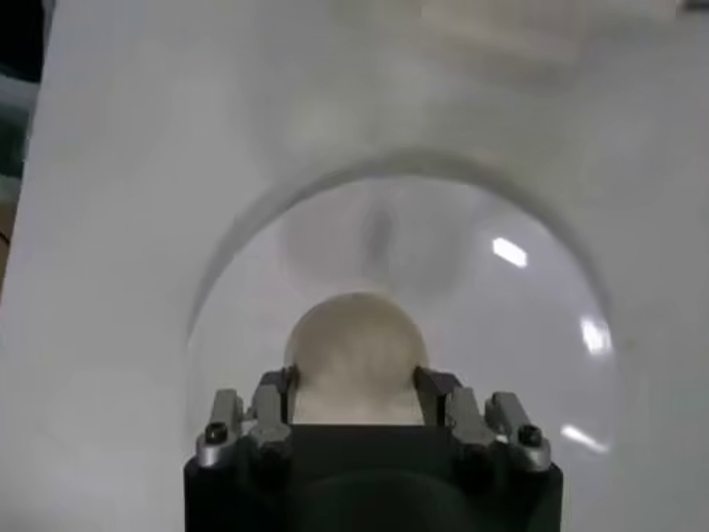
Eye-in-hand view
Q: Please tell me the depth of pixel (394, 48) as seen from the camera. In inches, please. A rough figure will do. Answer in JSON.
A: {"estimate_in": 13}
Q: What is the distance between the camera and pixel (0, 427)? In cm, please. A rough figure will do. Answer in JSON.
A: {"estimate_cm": 32}
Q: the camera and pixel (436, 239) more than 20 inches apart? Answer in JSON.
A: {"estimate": false}
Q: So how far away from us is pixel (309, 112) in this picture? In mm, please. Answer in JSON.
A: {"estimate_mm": 333}
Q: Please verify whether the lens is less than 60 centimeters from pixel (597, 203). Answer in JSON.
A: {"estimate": true}
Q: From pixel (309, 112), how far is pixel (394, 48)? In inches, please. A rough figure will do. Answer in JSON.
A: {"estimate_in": 3}
